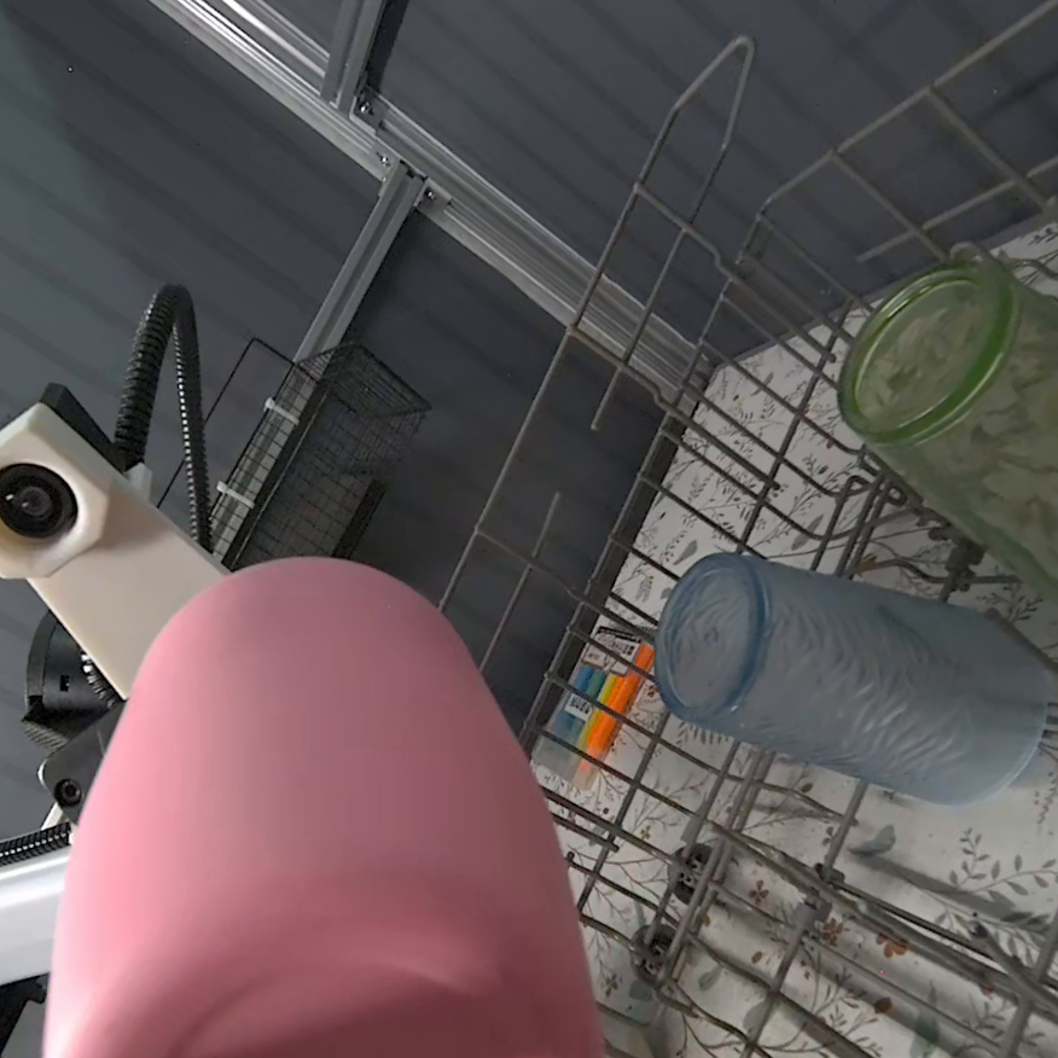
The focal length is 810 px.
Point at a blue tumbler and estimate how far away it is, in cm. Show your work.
Pixel: (889, 687)
Edge pixels: (661, 620), (1040, 733)
Apparent span = sqrt((1040 - 661)^2 + (733 - 620)^2) = 395 px
Real span ≈ 16.0 cm
Depth = focal length * real span / apparent span = 810 * 16.0 / 395 = 32.8 cm
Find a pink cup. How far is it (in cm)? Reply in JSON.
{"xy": [325, 1045], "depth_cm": 7.7}
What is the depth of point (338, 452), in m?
0.81
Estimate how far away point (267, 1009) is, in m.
0.07
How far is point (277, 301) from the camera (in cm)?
80.9
